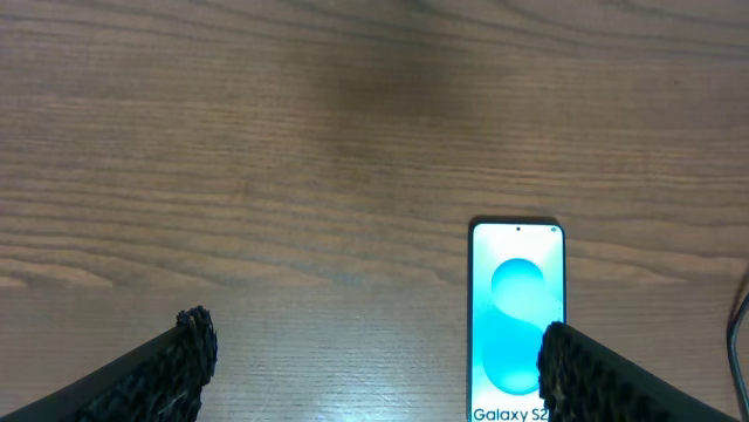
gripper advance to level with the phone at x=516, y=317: 6.0 inches
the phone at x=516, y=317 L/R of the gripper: right
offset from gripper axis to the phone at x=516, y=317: right: 4.2 inches / down: 4.9 inches
